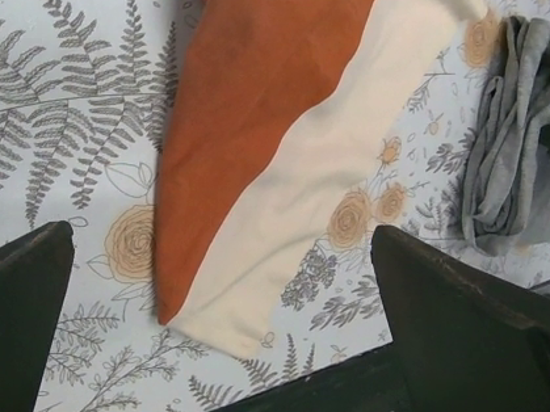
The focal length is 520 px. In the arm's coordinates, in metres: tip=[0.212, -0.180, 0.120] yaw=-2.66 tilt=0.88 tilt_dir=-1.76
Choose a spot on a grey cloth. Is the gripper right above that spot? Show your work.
Grey cloth: at (523, 196)
Where the gripper would land: (87, 173)
Gap right in the picture ≈ 0.305 m
Gap up in the picture ≈ -0.049 m
Picture right, in the arm's axes = (cos(yaw), sin(yaw)) = (cos(-2.66), sin(-2.66)) = (-0.886, -0.463)
Picture up, in the arm's axes = (-sin(yaw), cos(yaw)) = (0.463, -0.886)
Move = gap right × picture right + gap up × picture up = 0.305 × (-0.886, -0.463) + (-0.049) × (0.463, -0.886) = (-0.293, -0.098) m
Target = tip + move = (0.212, -0.180) + (-0.293, -0.098) = (-0.081, -0.278) m
Length of the move = √((-0.293)² + (-0.098)²) = 0.309 m
Lined up (within 0.02 m)? 0.309 ≥ 0.02, so no
